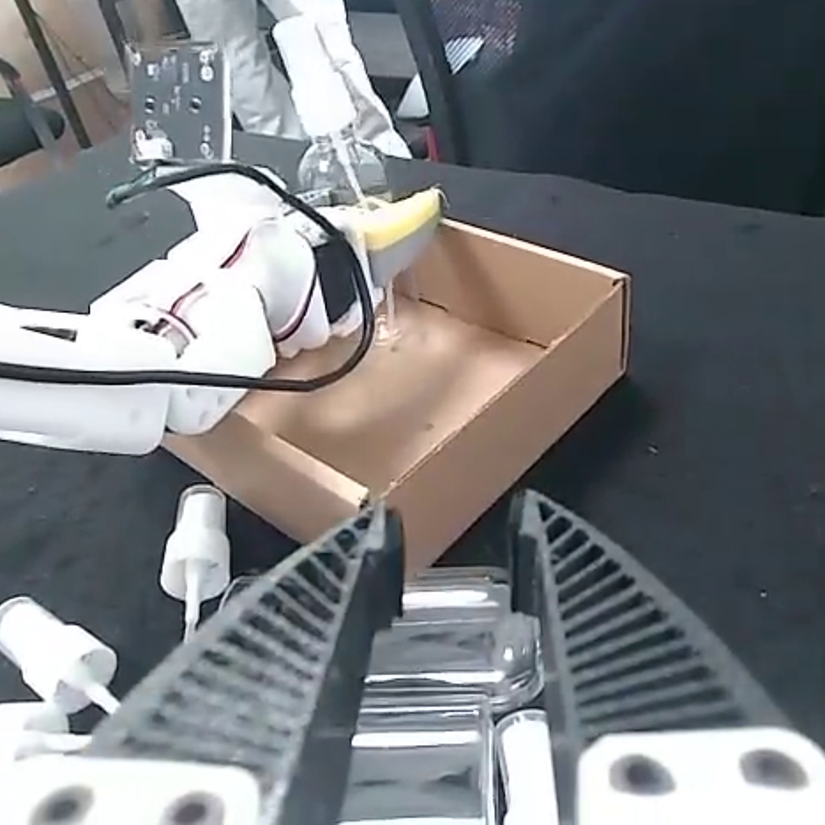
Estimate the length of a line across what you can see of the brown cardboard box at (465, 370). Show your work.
True span ≈ 16.7 cm
Edges: (272, 523), (597, 267)
Span in pixels = √((597 - 272)² + (523 - 267)²) = 414 px
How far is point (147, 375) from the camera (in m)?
0.24
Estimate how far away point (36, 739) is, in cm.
24.7
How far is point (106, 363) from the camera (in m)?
0.24
